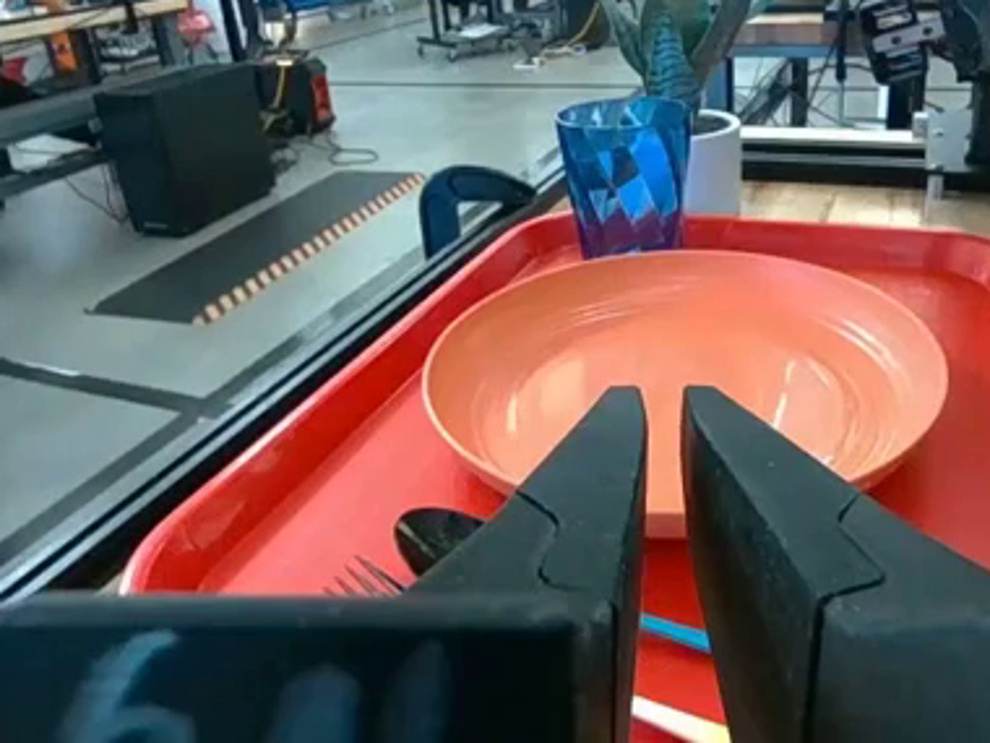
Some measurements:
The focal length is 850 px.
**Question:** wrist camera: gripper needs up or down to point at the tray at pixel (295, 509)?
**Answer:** down

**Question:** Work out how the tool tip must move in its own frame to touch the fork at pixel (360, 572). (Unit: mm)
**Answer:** left 105; down 169; forward 181

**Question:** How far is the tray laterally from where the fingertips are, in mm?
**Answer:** left 145

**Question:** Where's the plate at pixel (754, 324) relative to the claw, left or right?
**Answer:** right

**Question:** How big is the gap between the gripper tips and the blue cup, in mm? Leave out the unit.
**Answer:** 418

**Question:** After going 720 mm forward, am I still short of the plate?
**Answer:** Nope

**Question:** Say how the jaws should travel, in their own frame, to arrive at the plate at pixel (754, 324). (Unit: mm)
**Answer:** right 80; down 134; forward 353

